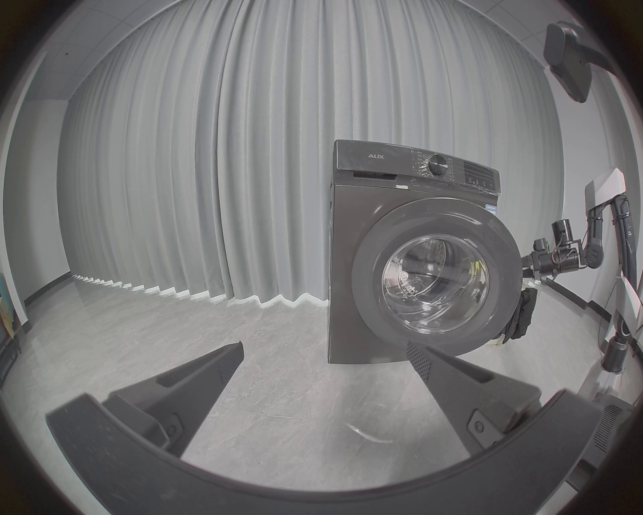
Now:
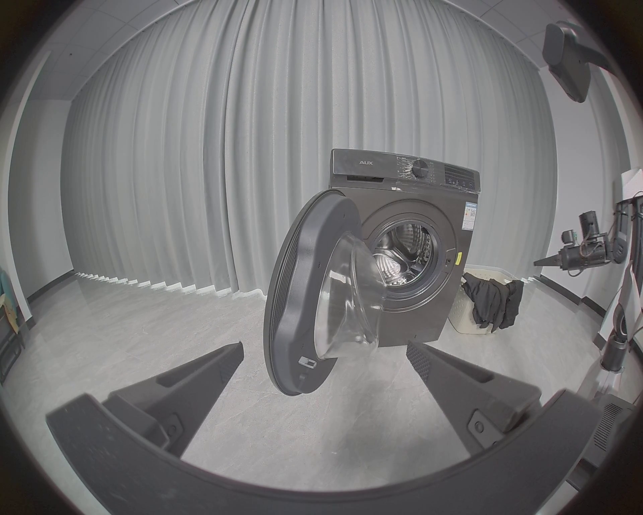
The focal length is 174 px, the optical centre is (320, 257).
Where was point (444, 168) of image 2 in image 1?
[464, 165]
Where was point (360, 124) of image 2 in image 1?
[365, 118]
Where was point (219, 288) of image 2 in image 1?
[214, 294]
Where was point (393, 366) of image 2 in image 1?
[400, 383]
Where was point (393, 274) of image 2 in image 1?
[402, 284]
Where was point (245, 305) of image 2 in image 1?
[241, 313]
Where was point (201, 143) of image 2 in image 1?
[194, 140]
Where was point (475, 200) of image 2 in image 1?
[495, 202]
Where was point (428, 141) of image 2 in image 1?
[438, 139]
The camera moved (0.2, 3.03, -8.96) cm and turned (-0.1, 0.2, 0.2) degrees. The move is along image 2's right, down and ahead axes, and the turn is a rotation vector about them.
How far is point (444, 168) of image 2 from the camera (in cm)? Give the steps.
Same point in image 1: (464, 165)
Lens distortion: too large to triangulate
Depth by eye: about 50.0 cm
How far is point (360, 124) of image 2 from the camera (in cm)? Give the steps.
Same point in image 1: (365, 118)
Lens distortion: too large to triangulate
Depth by eye: about 89.3 cm
